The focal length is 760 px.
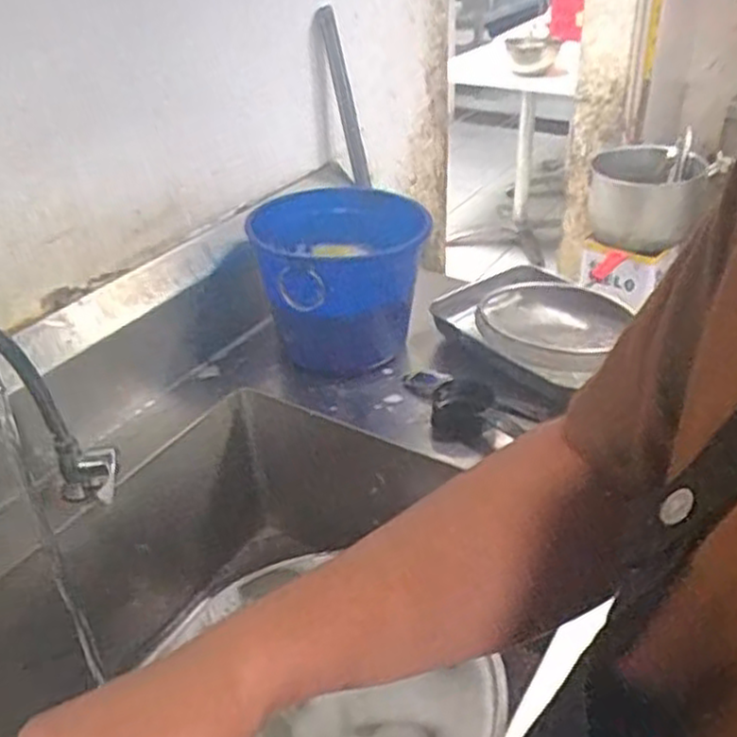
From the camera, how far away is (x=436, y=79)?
1.212 metres

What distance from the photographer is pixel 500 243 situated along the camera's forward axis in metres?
2.430

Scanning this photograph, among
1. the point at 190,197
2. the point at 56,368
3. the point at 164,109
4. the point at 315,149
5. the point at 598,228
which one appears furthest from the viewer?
the point at 598,228

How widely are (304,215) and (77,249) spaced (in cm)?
26.4

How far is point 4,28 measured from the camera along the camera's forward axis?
0.471 m

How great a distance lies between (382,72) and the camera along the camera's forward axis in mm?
1062

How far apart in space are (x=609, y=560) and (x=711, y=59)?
90.93 inches

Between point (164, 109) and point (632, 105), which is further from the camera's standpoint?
point (632, 105)

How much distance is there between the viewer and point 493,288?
966 mm

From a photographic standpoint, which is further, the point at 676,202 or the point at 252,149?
the point at 676,202

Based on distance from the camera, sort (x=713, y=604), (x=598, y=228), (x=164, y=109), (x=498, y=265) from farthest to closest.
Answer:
(x=498, y=265), (x=598, y=228), (x=164, y=109), (x=713, y=604)

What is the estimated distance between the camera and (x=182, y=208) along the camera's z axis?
89.2 centimetres

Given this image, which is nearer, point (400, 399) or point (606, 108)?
point (400, 399)

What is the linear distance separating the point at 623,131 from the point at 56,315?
164.6cm

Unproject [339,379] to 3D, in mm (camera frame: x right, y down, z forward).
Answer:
(-34, 13, 899)

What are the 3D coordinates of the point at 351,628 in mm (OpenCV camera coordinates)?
(-7, 114, 330)

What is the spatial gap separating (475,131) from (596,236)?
101.9 cm

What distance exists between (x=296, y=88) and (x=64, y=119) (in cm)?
32.8

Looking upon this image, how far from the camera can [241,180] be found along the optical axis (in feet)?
3.070

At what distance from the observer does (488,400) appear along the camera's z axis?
80.9 cm

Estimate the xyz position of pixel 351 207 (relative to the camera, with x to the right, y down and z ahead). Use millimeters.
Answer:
(-22, -202, 949)

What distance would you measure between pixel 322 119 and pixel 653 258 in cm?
128.9

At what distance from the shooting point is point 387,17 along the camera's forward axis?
1.012m
